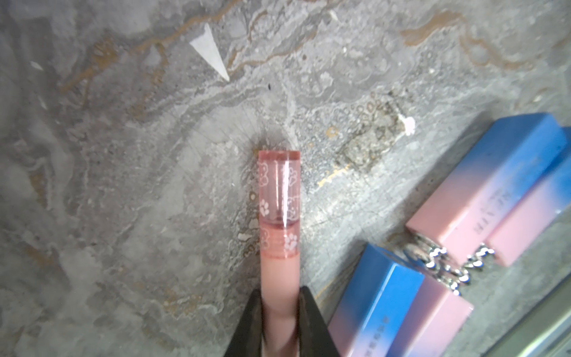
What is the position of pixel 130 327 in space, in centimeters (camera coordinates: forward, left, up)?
(8.9, 6.6, -6.0)

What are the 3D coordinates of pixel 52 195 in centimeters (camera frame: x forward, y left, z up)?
(7.7, 8.7, -0.4)

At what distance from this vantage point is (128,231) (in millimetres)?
83

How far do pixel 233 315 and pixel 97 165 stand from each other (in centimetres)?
8.3

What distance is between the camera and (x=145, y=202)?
8.2 centimetres

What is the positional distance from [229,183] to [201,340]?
0.236 ft

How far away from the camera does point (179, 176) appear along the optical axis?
0.083m

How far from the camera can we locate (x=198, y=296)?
0.091 metres

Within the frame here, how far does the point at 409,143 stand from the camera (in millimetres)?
96

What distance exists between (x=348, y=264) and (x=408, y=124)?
0.070m

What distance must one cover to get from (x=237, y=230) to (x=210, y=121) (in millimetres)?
45

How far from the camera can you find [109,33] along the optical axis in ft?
0.236

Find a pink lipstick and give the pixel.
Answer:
(279, 216)

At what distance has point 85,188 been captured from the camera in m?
0.078

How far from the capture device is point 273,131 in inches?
3.37
